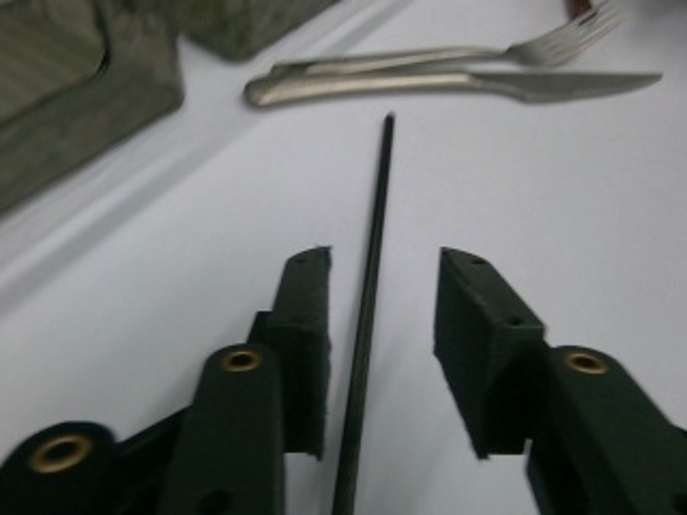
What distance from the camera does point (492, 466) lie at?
0.132 meters

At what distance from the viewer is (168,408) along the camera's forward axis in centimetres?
13.1

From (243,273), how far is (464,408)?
9.6 centimetres

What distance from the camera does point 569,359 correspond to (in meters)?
0.070

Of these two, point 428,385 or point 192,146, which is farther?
point 192,146

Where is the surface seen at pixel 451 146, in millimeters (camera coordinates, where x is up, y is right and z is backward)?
(50, 49, -210)

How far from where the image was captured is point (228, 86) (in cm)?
21.7

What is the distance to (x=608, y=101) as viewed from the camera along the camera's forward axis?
245 millimetres

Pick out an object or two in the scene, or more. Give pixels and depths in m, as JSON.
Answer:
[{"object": "chopstick", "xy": [376, 215], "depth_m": 0.180}]

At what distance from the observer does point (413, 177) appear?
196 millimetres

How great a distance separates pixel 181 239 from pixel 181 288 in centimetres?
2.0

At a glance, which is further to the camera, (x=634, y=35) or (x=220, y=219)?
(x=634, y=35)

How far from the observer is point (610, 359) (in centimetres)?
7.1

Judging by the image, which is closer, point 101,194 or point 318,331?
point 318,331

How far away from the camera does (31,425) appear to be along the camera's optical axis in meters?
0.124

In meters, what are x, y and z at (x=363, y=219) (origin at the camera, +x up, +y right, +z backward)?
(0.014, 0.008, -0.180)

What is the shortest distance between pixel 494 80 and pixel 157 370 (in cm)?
20.6

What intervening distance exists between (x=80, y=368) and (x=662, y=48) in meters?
0.352
